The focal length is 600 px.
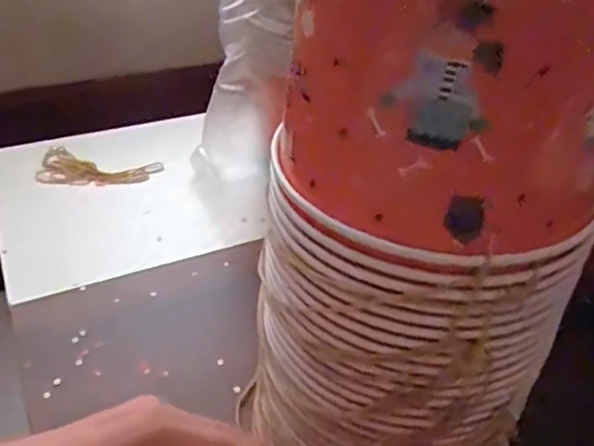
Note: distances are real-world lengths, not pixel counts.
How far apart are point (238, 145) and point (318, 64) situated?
43.0 cm

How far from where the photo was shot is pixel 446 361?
0.272m

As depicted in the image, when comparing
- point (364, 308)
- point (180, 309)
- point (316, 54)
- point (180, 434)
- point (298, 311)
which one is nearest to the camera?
point (180, 434)

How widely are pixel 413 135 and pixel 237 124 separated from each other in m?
0.438

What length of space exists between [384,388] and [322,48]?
0.161 m

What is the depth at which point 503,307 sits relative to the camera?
25.6 centimetres

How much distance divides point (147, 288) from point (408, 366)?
32.3 centimetres

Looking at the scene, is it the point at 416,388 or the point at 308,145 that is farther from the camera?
the point at 416,388

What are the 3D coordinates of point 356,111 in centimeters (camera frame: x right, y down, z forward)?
(2.3, -4.4, 23.5)

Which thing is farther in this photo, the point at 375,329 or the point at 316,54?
the point at 375,329

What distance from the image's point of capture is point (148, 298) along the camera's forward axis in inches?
20.90

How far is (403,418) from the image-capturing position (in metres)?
0.298

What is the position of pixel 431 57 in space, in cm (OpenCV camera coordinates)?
(4.9, -6.0, 21.6)

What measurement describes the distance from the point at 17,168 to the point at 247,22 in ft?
1.063

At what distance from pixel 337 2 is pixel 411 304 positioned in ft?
0.412

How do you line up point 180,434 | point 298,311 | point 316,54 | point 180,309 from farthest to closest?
point 180,309 → point 298,311 → point 316,54 → point 180,434

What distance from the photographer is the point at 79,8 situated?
98.1 cm

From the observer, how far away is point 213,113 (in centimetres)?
64.1

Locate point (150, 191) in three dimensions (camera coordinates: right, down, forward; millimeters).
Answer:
(-162, -35, 663)

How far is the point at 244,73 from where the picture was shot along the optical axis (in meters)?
0.601

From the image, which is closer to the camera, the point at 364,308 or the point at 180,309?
the point at 364,308

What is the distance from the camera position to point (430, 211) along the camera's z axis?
23.7 centimetres

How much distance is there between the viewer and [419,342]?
0.874 ft
